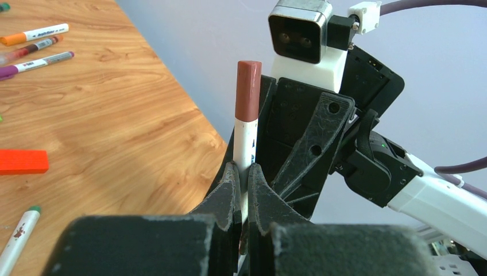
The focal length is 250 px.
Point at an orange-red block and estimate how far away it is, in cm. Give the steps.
Position in the image: (20, 162)
Opposite edges: (24, 150), (24, 173)
Span in pixels = 173 - 150 = 23 px
Physical span ≈ 2.6 cm
Distance from the camera = focal length * physical span / span in pixels = 250 * 2.6 / 23 = 28.3 cm
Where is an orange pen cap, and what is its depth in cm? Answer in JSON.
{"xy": [20, 39], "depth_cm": 34.9}
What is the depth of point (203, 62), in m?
0.651
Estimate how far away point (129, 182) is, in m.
0.369
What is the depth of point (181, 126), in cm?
54.1
